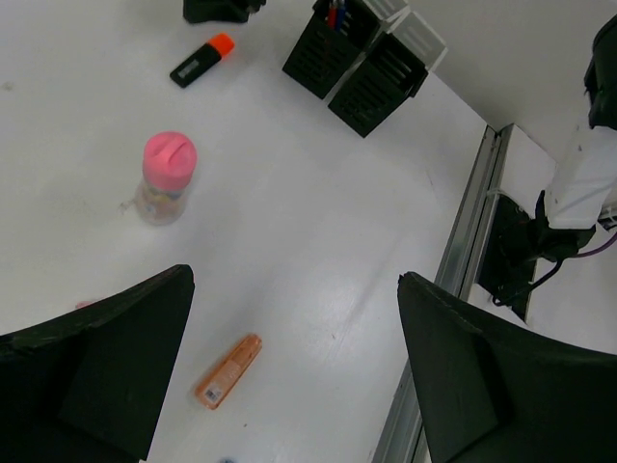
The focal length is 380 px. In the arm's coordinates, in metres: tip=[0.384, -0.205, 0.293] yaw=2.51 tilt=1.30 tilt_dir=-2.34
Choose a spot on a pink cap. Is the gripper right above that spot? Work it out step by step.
Pink cap: at (170, 154)
Spot straight below the gripper: (188, 344)
Error right in the picture ≈ -0.049 m
Error up in the picture ≈ 0.130 m
Picture right, in the arm's axes = (cos(yaw), sin(yaw)) = (cos(2.51), sin(2.51)) = (-0.807, 0.590)
Picture up, in the arm's axes = (-sin(yaw), cos(yaw)) = (-0.590, -0.807)
Move = error right × picture right + error up × picture up = -0.049 × (-0.807, 0.590) + 0.130 × (-0.590, -0.807) = (-0.037, -0.134) m
Target = tip + move = (0.384, -0.205) + (-0.037, -0.134) = (0.347, -0.339) m
Length of the move = √((-0.037)² + (-0.134)²) = 0.139 m
Lined up (within 0.02 m)? 0.139 ≥ 0.02, so no
